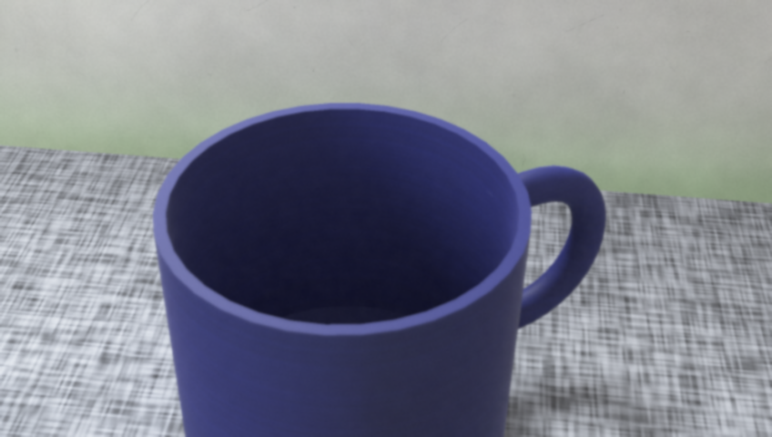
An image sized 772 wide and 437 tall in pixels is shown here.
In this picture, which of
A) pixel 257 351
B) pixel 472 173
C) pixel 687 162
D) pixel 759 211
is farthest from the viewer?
pixel 687 162

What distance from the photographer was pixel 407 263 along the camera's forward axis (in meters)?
0.316

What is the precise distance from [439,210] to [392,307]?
4.6 centimetres

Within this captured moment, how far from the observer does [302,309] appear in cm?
32.9

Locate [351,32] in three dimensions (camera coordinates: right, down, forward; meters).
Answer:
(-0.013, -0.072, 0.406)

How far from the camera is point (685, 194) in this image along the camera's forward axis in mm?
436

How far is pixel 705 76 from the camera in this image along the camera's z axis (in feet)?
1.319

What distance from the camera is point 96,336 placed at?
1.079ft

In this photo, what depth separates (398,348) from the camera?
223 mm

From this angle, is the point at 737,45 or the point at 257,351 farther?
the point at 737,45

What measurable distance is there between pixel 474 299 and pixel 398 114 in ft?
0.248

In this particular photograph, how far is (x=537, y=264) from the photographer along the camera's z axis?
1.179 ft

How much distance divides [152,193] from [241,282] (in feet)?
0.312

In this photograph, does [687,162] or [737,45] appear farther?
[687,162]

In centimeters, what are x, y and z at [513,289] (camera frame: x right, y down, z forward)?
(2.9, 1.6, 24.3)

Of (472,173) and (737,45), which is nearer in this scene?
(472,173)

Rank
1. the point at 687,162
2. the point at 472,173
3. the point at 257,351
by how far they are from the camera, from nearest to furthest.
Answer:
the point at 257,351, the point at 472,173, the point at 687,162

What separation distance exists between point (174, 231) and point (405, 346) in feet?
0.237

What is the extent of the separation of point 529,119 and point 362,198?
0.138m

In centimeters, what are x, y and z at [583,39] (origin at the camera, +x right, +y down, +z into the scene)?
(7.5, -6.8, 39.8)

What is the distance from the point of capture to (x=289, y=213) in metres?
0.304

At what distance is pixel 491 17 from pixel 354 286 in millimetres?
129

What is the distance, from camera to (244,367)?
0.759 feet
